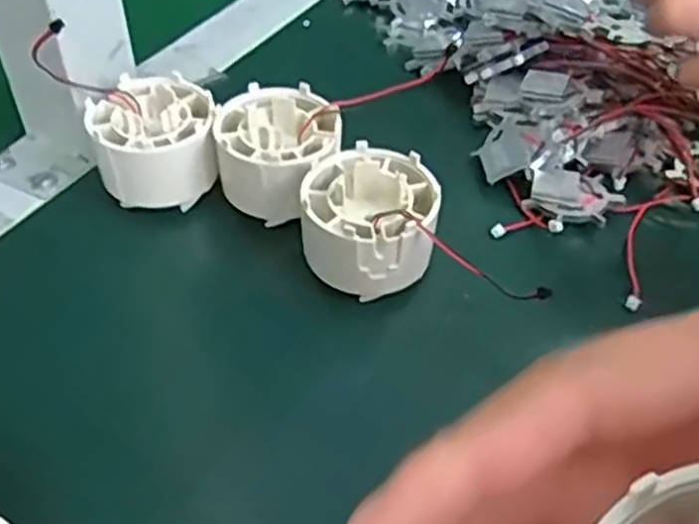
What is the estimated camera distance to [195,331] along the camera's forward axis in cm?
30.3

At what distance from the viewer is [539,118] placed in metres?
0.352

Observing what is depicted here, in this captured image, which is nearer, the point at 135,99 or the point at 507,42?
the point at 135,99

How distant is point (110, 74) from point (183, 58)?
8.1cm

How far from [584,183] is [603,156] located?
0.068 ft

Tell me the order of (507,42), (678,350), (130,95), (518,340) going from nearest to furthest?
(678,350), (518,340), (130,95), (507,42)

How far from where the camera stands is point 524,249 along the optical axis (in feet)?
1.067

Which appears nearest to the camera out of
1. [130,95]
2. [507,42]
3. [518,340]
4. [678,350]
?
[678,350]

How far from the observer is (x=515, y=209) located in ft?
1.120

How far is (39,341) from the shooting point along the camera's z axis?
0.963ft

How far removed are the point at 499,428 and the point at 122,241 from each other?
24.3 cm

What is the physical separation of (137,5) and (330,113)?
105.7cm

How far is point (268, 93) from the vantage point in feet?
1.093

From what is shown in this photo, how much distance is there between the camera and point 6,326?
0.296 meters

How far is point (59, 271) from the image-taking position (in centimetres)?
31.6

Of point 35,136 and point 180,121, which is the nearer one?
point 180,121

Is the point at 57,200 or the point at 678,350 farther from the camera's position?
the point at 57,200

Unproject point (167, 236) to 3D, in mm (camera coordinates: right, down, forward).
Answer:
(-77, -11, 330)

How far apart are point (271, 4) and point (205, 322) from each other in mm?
249

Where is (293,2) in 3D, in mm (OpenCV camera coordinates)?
(-34, -158, 478)

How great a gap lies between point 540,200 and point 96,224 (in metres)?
0.190

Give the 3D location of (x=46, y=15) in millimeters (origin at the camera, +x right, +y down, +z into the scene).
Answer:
(-119, -97, 310)

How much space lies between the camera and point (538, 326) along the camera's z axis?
30.4 centimetres
